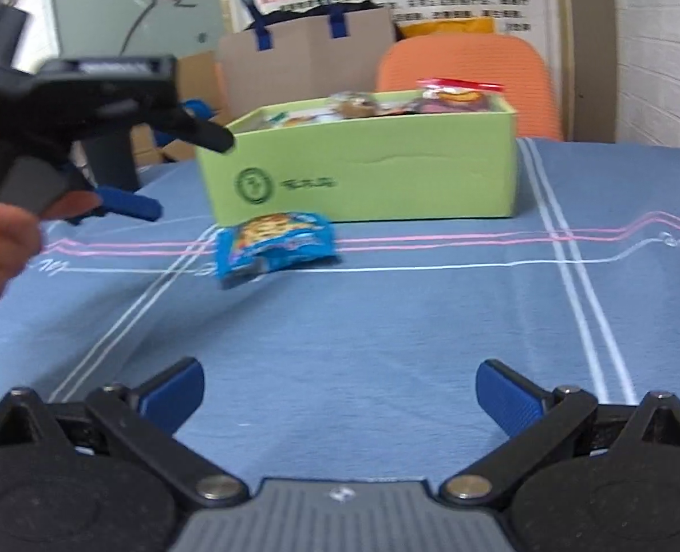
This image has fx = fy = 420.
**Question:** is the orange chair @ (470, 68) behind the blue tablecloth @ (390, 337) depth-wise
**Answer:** yes

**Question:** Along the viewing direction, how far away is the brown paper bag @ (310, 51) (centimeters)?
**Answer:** The brown paper bag @ (310, 51) sits about 88.2 centimeters away.

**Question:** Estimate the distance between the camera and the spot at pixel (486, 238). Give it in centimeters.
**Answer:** The depth is 32.2 centimeters.

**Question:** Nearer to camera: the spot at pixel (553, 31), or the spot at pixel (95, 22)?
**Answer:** It's the spot at pixel (553, 31).

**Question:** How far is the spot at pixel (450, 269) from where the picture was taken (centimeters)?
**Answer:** Depth: 29.4 centimeters.

